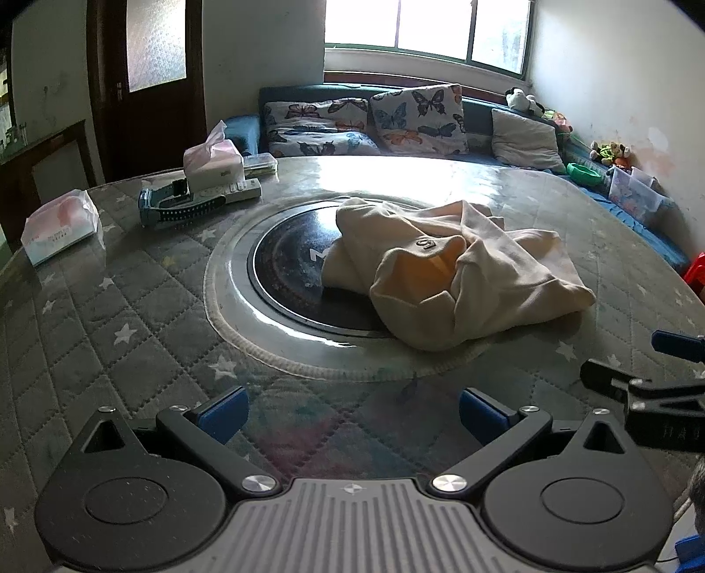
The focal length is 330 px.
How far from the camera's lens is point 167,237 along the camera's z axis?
350 millimetres

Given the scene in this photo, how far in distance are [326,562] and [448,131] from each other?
2238 millimetres

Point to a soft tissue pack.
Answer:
(60,225)

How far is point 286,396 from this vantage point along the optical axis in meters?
0.207

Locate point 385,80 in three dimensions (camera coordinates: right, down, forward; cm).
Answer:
(23.0, -169.4, 197.0)

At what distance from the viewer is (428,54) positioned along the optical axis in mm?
2233

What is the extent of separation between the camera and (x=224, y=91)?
5.348 ft

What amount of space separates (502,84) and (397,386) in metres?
3.410

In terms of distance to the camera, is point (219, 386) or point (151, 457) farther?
point (219, 386)

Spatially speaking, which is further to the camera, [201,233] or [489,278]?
[201,233]

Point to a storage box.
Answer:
(635, 194)

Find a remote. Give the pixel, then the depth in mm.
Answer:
[220,194], 402 mm

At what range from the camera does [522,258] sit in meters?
0.299

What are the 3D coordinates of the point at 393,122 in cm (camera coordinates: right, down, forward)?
(24.5, -116.1, 177.8)

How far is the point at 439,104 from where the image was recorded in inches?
68.92

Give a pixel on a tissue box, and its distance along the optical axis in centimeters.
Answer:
(214, 161), 40.9 centimeters

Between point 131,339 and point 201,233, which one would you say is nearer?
point 131,339

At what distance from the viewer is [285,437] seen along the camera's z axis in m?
0.186

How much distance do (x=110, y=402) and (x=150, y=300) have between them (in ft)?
0.369

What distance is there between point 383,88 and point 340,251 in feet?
6.711

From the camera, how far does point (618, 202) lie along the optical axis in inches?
61.30

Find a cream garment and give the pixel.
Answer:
(450,273)
